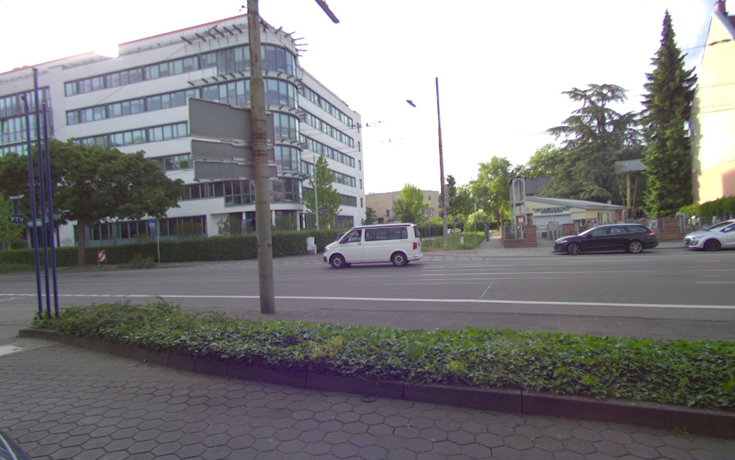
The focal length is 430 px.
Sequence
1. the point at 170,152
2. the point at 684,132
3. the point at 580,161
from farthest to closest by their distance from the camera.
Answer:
the point at 580,161, the point at 170,152, the point at 684,132

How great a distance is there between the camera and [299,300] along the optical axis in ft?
38.9

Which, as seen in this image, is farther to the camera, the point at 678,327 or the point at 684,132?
the point at 684,132

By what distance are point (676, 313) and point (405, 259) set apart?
12.5 metres

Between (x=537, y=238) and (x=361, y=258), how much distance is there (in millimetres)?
13806

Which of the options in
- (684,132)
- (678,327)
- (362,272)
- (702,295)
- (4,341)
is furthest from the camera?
(684,132)

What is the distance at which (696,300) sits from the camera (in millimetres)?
9155

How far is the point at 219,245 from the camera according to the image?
3226 centimetres

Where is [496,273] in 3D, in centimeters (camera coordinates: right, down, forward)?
(459, 150, 1559)

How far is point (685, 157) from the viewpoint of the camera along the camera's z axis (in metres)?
38.8

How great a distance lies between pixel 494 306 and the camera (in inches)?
376

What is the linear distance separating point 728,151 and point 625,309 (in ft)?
104

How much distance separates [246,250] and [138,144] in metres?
22.3

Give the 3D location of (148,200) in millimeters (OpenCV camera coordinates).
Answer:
(-15505, -2047, 30135)

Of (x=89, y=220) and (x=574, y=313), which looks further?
(x=89, y=220)

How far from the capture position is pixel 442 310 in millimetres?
9387

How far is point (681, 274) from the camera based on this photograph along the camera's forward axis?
1257 cm

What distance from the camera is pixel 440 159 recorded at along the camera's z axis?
30717mm

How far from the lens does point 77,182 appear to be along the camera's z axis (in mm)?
29395

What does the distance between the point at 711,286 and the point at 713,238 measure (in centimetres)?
1437

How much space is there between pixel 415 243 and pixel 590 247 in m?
10.2

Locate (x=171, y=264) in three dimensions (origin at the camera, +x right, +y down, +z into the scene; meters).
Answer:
(-15.38, 2.65, 33.34)
